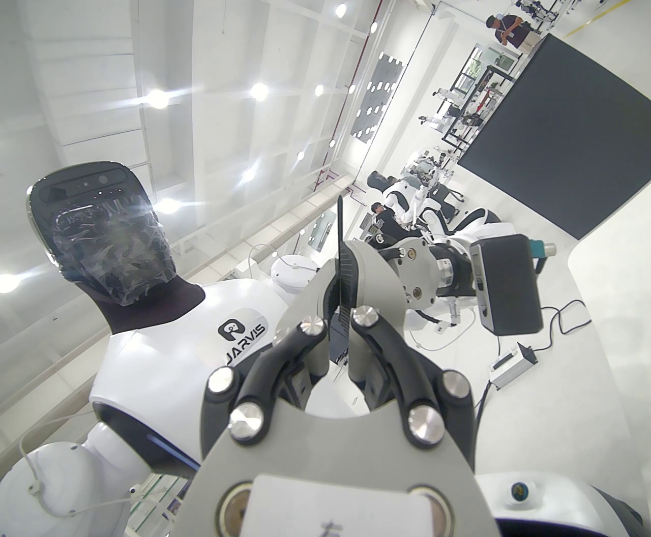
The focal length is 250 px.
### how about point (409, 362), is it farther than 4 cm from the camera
Yes.

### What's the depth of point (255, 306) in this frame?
Roughly 40.5 cm.

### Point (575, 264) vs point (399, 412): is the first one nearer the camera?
No.

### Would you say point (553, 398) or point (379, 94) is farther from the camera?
I'd go with point (379, 94).

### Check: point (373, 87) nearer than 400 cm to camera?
No.

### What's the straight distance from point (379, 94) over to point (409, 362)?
Roughly 727.1 cm in a straight line.

